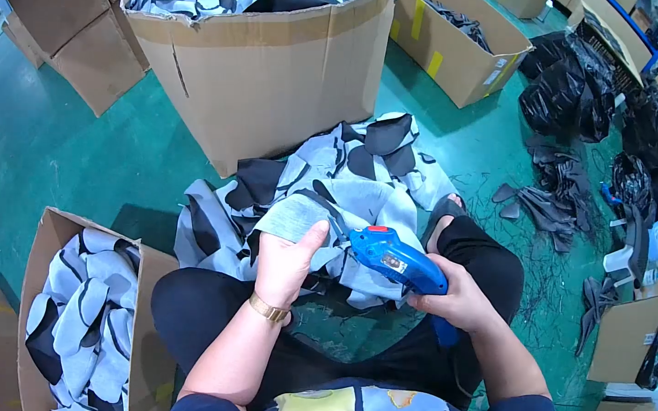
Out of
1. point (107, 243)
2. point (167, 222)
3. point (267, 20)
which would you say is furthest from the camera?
point (167, 222)

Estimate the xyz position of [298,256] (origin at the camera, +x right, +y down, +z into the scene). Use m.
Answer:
(-0.033, 0.056, 0.308)

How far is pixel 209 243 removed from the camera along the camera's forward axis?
2.410ft

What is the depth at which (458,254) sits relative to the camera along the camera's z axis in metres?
0.550

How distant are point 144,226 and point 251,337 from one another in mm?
758

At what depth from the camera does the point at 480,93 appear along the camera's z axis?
3.165ft

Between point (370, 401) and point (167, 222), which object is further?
point (167, 222)

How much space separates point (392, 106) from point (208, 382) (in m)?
1.005

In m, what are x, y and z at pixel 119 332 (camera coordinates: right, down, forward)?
(-0.496, 0.307, 0.483)

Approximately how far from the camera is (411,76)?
1062 millimetres

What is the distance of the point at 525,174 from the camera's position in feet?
3.145

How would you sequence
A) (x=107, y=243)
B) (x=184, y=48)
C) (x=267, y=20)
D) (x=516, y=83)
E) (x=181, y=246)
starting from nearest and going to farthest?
(x=267, y=20) → (x=184, y=48) → (x=107, y=243) → (x=181, y=246) → (x=516, y=83)

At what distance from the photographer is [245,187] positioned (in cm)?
76.3

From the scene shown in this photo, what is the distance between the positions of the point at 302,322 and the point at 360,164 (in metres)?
0.485

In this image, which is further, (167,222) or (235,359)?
(167,222)

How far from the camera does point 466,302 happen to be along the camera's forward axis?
0.284 metres

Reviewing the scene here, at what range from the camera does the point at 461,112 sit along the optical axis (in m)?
1.022

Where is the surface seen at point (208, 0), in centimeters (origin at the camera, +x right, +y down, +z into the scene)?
(-29.1, -51.2, 51.5)

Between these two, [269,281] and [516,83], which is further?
[516,83]

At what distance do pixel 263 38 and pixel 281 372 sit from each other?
549mm

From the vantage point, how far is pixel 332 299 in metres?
0.778

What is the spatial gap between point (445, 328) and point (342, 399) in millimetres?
157

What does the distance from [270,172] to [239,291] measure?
447mm
